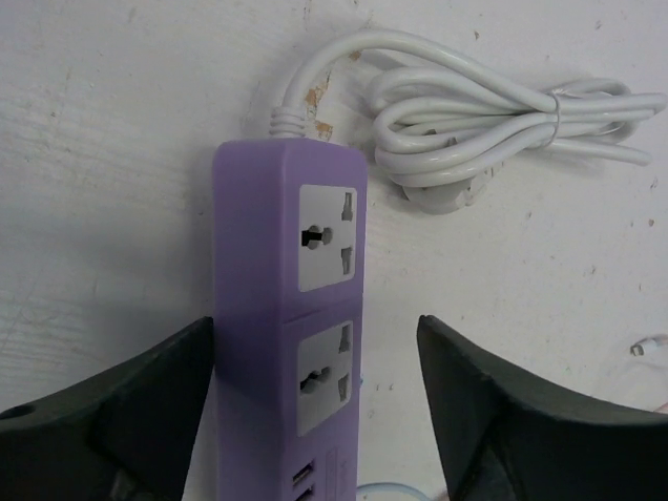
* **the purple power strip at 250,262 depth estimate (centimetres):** 12.0
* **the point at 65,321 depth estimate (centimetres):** 14.3
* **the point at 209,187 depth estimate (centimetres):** 15.8
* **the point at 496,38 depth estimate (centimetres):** 20.9
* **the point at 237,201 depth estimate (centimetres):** 12.0
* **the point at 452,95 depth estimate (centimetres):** 18.2
